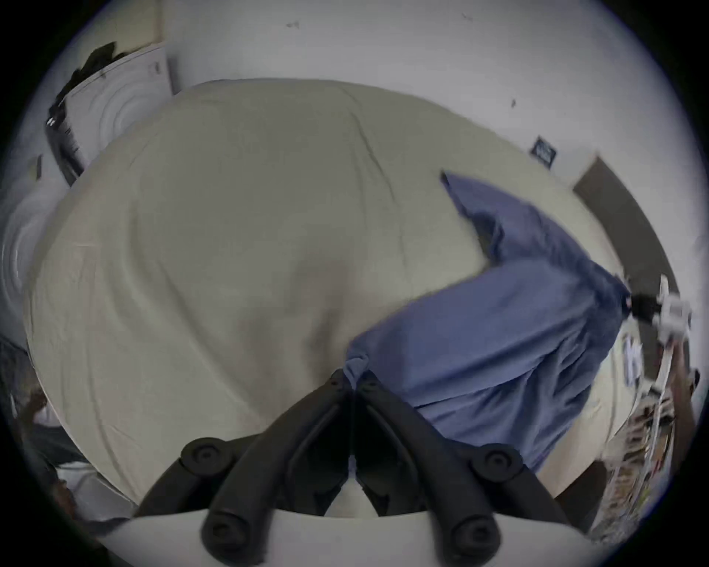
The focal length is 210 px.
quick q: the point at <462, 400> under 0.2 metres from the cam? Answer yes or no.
yes
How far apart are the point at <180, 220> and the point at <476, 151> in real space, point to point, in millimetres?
622
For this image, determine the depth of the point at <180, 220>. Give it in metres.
0.160
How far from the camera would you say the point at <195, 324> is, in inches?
5.1
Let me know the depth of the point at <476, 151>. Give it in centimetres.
41.1
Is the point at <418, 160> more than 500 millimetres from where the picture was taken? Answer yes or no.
no
